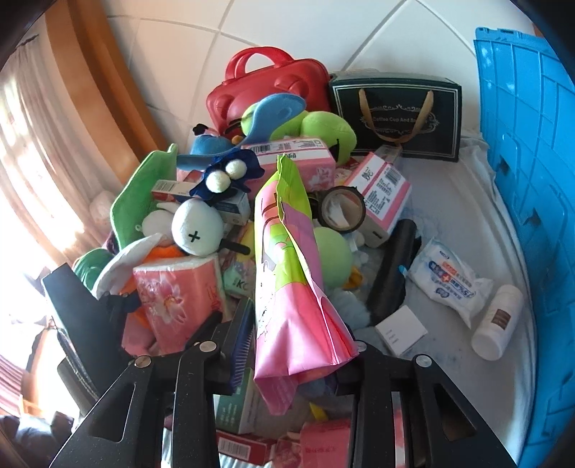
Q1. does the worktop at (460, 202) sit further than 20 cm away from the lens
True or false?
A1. True

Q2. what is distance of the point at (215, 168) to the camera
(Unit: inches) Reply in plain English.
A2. The distance from the camera to the point at (215, 168) is 7.7 in.

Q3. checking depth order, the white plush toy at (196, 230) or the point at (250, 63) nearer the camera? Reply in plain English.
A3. Checking the white plush toy at (196, 230) against the point at (250, 63), the one with less depth is the white plush toy at (196, 230).

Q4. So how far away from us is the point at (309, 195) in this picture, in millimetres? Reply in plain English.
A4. Measured from the camera, the point at (309, 195) is 270 mm away.

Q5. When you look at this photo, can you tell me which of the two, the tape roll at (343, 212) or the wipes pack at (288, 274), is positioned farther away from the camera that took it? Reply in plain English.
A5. Of the two, the tape roll at (343, 212) and the wipes pack at (288, 274), the farther is the tape roll.

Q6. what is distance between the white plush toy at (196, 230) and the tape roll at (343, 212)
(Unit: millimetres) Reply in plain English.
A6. The real-world distance between the white plush toy at (196, 230) and the tape roll at (343, 212) is approximately 161 mm.

